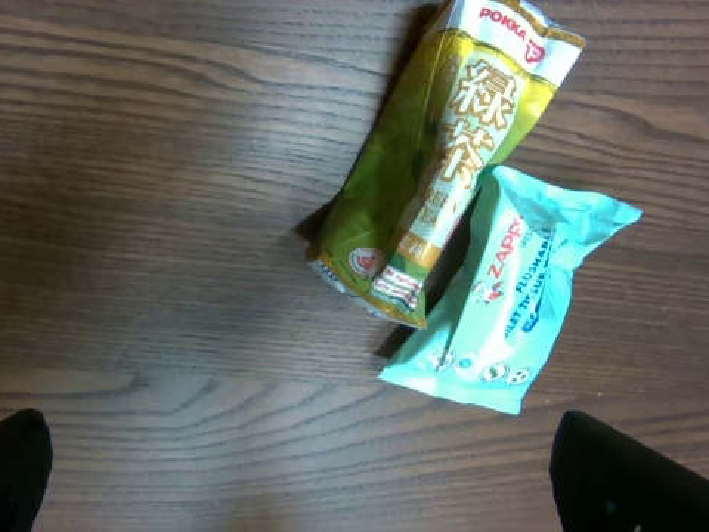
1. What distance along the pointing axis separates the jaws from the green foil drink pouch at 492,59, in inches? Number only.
4.6
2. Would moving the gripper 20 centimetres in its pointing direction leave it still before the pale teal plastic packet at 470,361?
no
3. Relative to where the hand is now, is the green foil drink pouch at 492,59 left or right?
right
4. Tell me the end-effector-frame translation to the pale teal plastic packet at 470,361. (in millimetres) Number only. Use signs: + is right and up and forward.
[87, -71, 118]
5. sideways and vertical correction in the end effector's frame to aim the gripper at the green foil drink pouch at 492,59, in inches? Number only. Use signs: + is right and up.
[2.9, 2.5]
